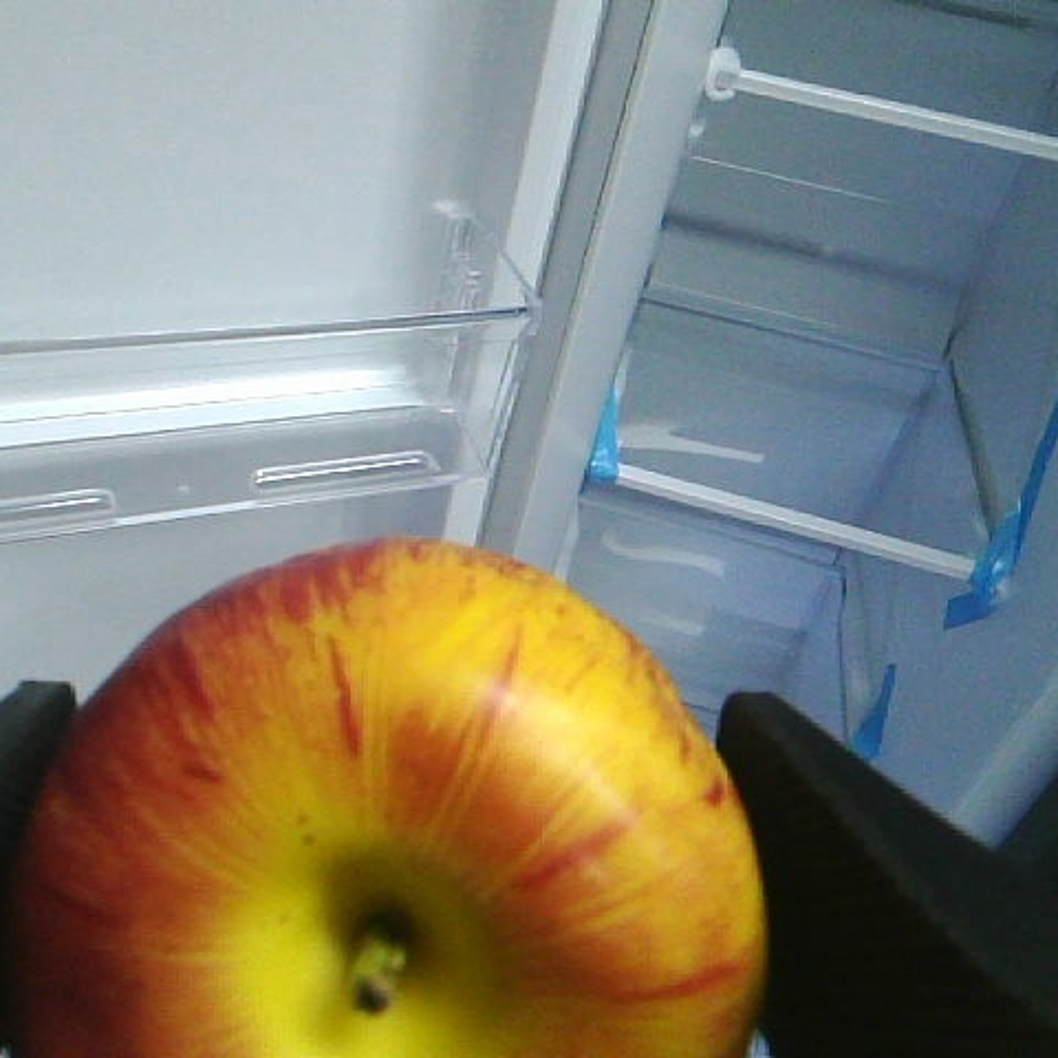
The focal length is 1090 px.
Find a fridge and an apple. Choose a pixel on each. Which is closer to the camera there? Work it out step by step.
Fridge: pixel (702, 307), depth ≈ 106.1 cm
Apple: pixel (389, 805), depth ≈ 8.8 cm
Compare the depths: 8.8 < 106.1
Answer: apple
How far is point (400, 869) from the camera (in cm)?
9.0
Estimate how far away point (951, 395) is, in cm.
99.0
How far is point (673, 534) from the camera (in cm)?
122.7
